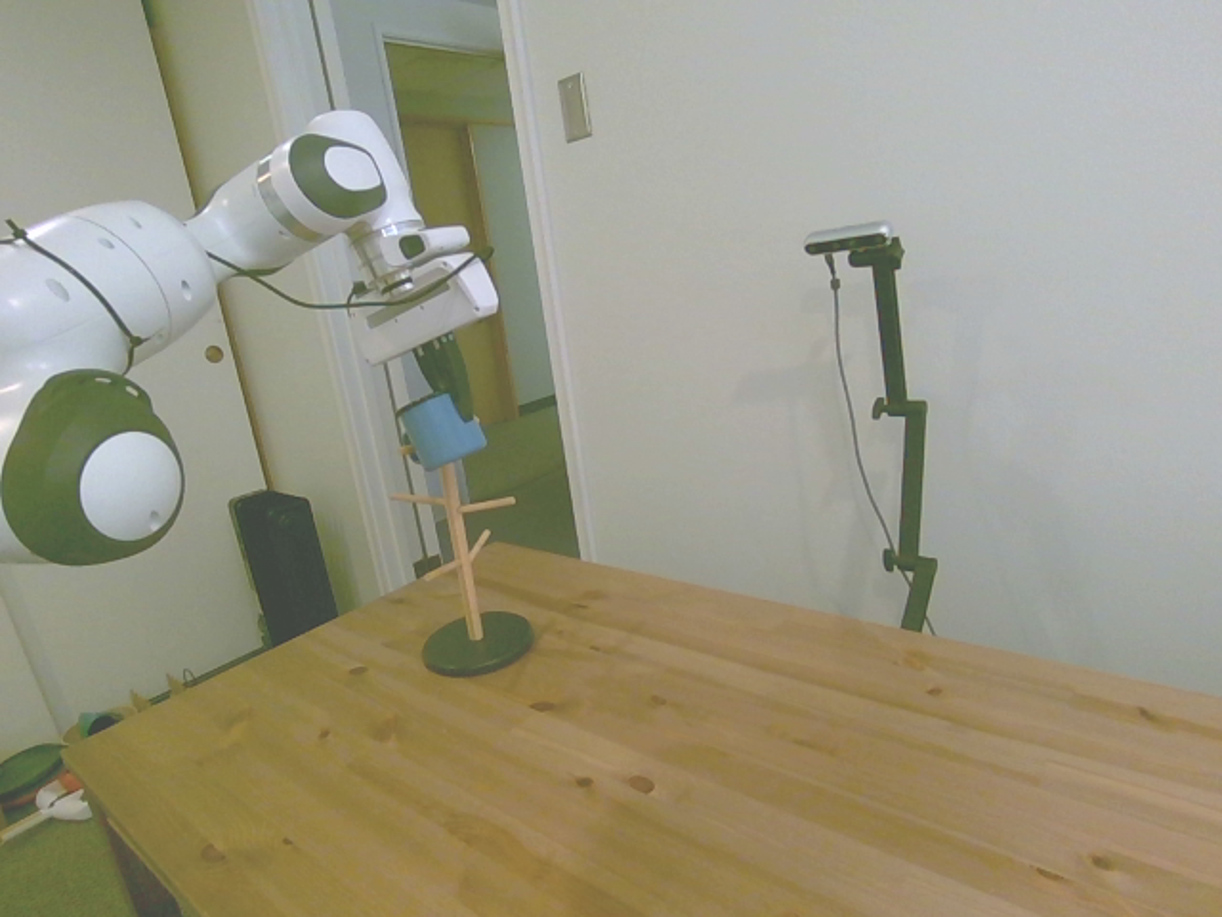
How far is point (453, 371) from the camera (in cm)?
84.9
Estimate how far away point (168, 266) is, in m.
0.547
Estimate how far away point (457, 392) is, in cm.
85.4
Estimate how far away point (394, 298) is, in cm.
84.4
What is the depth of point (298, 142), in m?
0.707
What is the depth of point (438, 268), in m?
0.793
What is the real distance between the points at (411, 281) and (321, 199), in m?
0.132
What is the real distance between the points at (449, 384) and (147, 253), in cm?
35.8
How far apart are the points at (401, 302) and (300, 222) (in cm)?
14.3
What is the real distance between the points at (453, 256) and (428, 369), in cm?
14.2
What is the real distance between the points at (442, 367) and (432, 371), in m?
0.016
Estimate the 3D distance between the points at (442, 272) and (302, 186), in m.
0.155
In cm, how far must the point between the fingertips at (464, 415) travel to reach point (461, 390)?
3.2
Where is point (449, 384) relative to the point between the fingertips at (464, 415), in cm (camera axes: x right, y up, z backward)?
-1.4, 3.4, 1.9
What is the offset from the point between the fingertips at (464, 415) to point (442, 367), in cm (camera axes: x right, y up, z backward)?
-2.2, 5.3, 2.2
